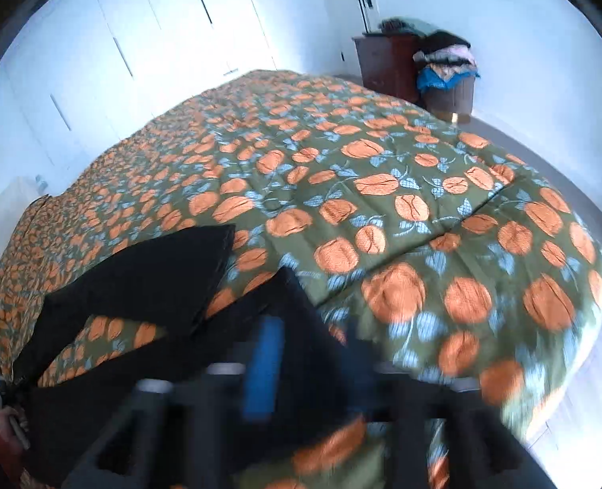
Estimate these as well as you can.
Question: Of the two, the pants seen at (144, 280) and the dark wooden cabinet seen at (387, 69), which one is farther back?
Answer: Out of the pants seen at (144, 280) and the dark wooden cabinet seen at (387, 69), the one further from the camera is the dark wooden cabinet.

Question: Of the two, the point at (330, 456) and the bedspread seen at (403, 192), which one is farther back?
Answer: Out of the point at (330, 456) and the bedspread seen at (403, 192), the one further from the camera is the bedspread seen at (403, 192).

Question: Of the two, the point at (516, 304) and the point at (259, 262), which one is farther back?
Answer: Out of the point at (516, 304) and the point at (259, 262), the one further from the camera is the point at (259, 262).

